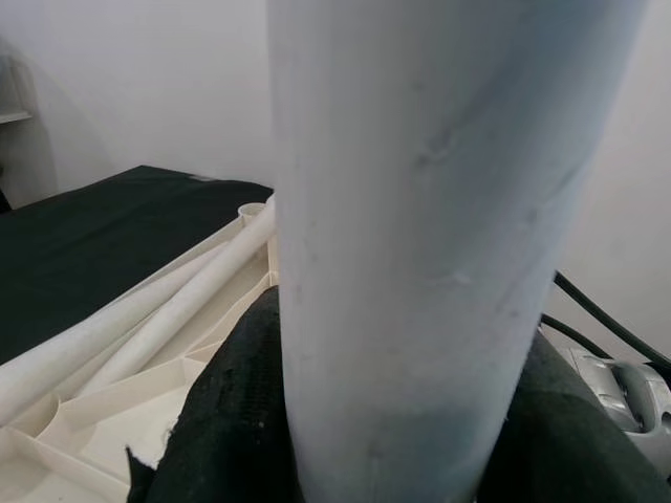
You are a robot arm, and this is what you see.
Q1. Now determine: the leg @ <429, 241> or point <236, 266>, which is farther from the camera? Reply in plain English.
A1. For the leg @ <429, 241> versus point <236, 266>, the deeper object is point <236, 266>.

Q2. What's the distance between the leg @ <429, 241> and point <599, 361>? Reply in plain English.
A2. Going straight from the leg @ <429, 241> to point <599, 361> covers 23.0 centimeters.

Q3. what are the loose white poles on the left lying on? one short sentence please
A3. they're lying on a cream plastic panel with raised ribs.

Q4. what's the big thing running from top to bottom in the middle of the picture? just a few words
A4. a white cylindrical tube

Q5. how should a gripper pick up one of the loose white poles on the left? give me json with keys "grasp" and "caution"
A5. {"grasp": "close the fingers across the pole's round sides, near its middle", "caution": "avoid catching the raised ribs of the panel or the other pole next to it"}

